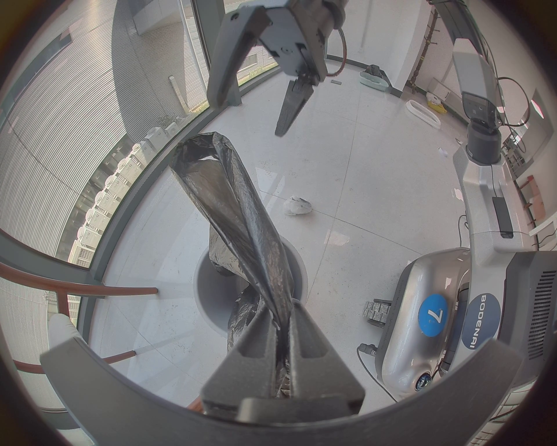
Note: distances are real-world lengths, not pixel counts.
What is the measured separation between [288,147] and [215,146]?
28.68 inches

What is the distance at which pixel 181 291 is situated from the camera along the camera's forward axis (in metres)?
0.482

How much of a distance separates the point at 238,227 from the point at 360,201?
661 millimetres

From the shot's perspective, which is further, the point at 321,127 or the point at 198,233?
the point at 321,127

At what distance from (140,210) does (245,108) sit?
0.961m

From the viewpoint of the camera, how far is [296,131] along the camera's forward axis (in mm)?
798

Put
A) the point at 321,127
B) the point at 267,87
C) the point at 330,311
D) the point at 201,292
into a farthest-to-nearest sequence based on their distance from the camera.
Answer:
the point at 267,87
the point at 321,127
the point at 330,311
the point at 201,292

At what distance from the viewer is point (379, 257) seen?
515 mm

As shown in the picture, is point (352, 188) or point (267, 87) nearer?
point (352, 188)

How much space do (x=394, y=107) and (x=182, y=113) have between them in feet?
6.066

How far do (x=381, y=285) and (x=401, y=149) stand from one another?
0.886 meters

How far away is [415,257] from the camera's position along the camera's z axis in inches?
19.91

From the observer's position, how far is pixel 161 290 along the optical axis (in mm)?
479

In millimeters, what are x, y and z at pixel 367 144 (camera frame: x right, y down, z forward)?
(540, -479, 762)

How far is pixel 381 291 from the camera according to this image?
0.465m

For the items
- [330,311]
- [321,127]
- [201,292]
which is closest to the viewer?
[201,292]

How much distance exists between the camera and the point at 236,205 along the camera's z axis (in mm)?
86

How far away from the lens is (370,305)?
0.383 m

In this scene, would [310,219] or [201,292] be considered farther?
[310,219]

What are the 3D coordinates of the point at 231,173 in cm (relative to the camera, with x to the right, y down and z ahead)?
(-3.1, -3.4, 9.6)

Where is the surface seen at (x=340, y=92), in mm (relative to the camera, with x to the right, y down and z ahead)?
(582, -1228, 1067)

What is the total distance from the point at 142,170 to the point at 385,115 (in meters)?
1.798

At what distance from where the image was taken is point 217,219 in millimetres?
79
